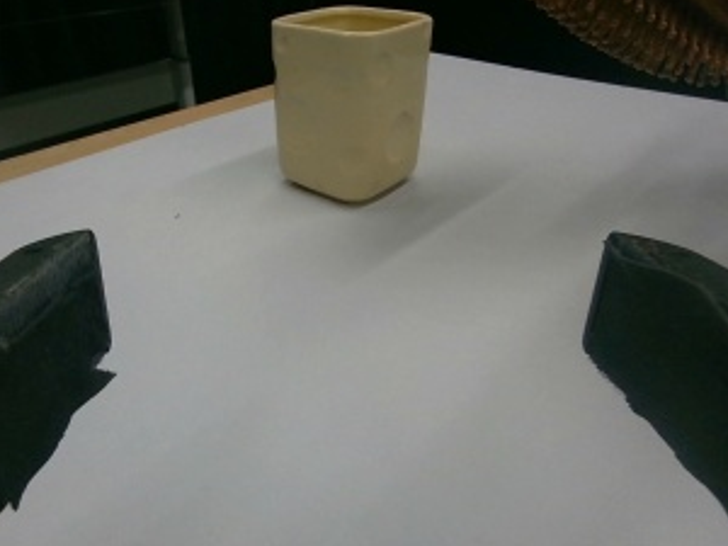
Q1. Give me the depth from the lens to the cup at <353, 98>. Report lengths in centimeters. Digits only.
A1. 31.2

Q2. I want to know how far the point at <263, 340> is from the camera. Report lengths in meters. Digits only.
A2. 0.246

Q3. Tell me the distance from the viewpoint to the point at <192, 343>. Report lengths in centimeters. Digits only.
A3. 24.1

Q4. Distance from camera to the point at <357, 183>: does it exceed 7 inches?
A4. yep

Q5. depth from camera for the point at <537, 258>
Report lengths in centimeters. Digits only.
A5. 31.7

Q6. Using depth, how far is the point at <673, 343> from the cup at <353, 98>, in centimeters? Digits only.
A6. 26.2

